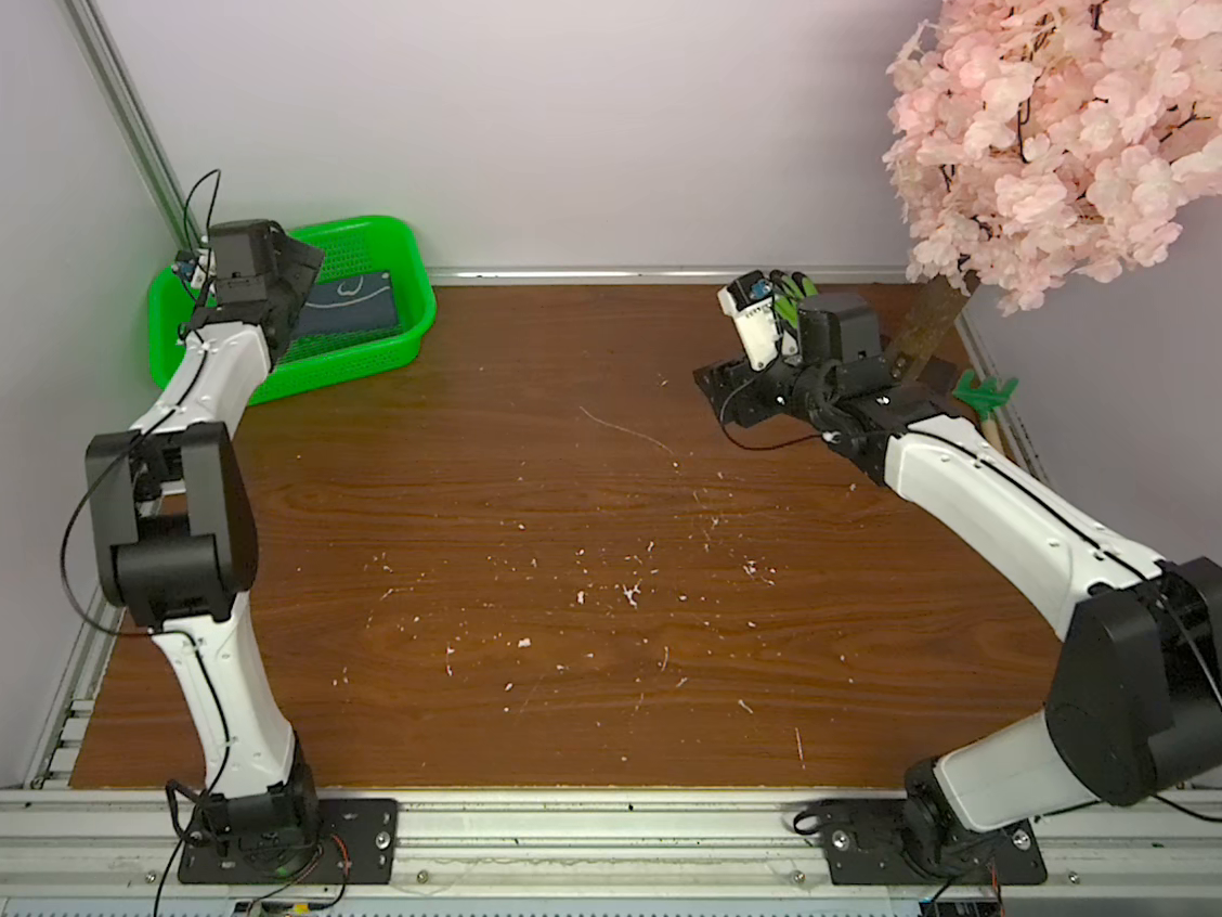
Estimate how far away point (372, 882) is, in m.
0.73
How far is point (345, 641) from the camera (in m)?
0.88
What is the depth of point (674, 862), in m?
0.74
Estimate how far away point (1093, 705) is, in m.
0.45
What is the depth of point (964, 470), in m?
0.56
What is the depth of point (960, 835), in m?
0.64
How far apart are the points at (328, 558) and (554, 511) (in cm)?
28.0
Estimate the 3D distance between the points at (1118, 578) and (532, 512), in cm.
62.9
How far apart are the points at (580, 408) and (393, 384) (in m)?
0.26
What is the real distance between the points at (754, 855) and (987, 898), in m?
0.21
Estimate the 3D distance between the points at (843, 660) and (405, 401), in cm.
63.7
